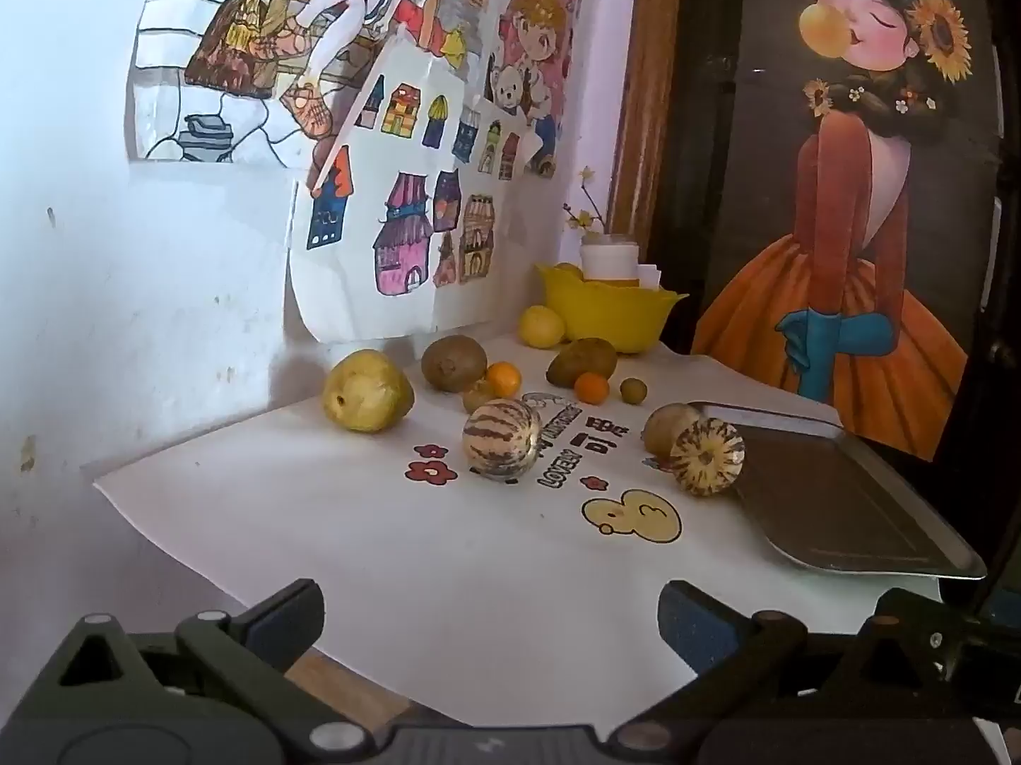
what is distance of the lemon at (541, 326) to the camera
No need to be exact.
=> 0.66 m.
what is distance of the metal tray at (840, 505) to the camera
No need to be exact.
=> 0.36 m.
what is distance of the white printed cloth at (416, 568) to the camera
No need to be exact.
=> 0.23 m.
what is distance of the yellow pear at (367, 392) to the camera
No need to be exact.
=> 0.33 m.
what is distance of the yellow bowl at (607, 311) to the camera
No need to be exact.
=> 0.66 m.
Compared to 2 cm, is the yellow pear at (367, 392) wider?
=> Yes.
